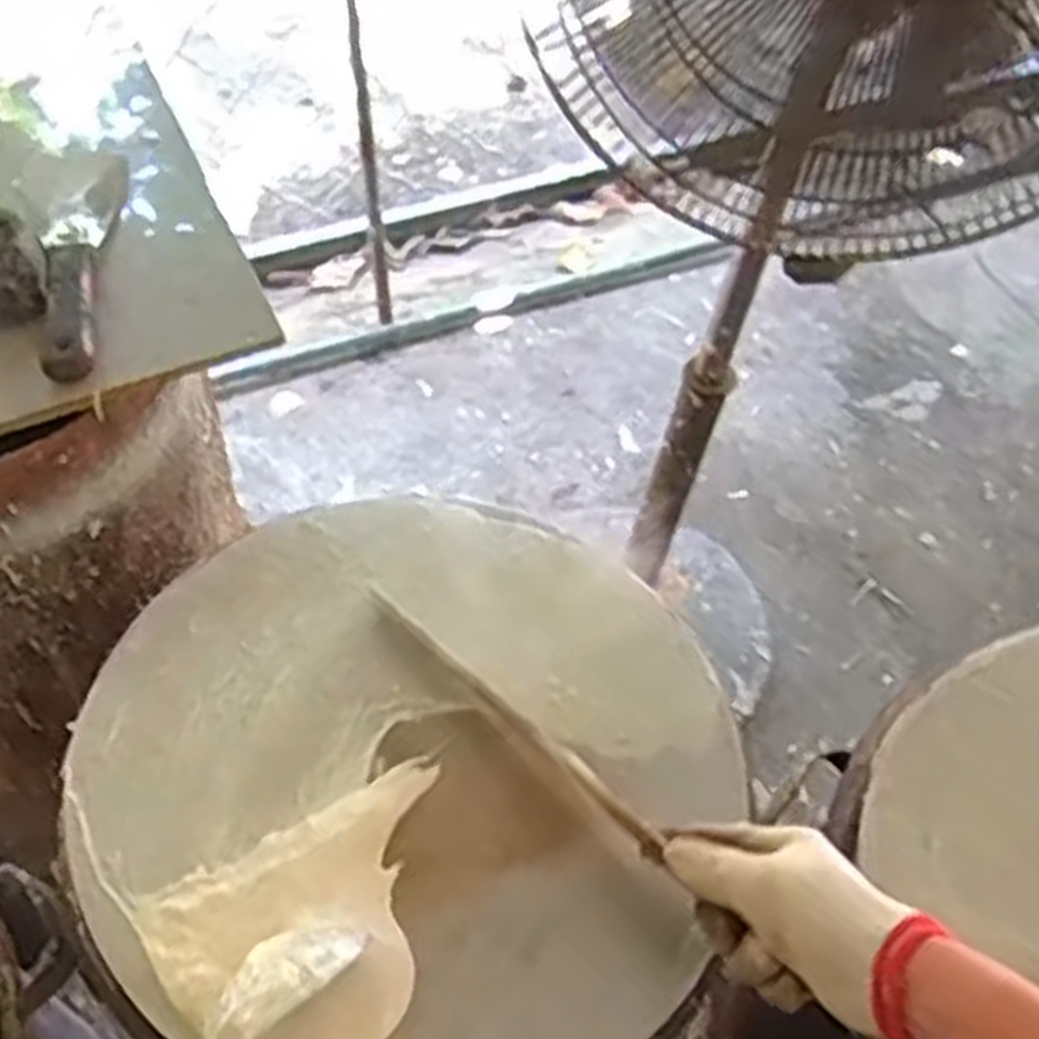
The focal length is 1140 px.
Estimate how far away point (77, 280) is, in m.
0.741
